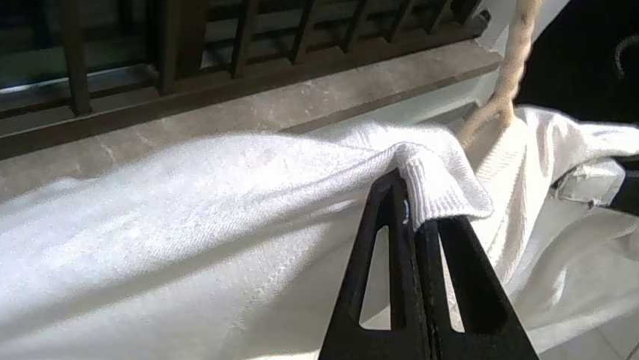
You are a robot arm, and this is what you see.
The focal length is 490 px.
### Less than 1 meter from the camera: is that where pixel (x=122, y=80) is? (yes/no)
Yes

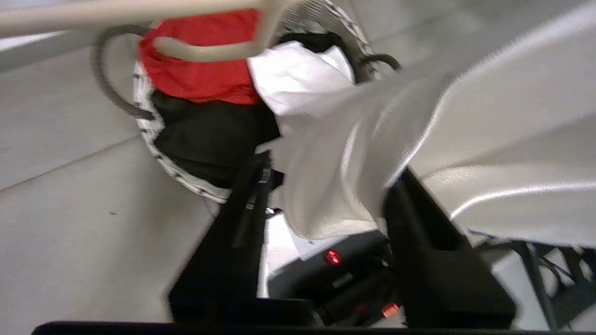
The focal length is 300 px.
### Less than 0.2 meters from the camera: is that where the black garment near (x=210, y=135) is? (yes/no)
No

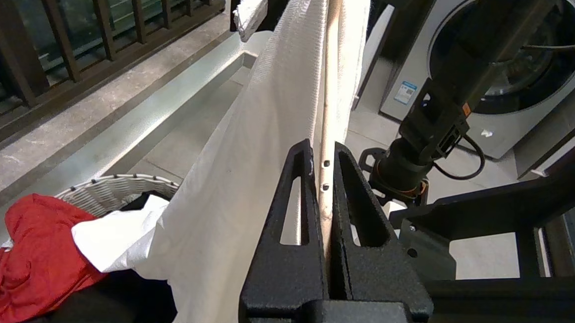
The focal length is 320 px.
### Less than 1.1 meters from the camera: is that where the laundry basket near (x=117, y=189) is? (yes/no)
Yes

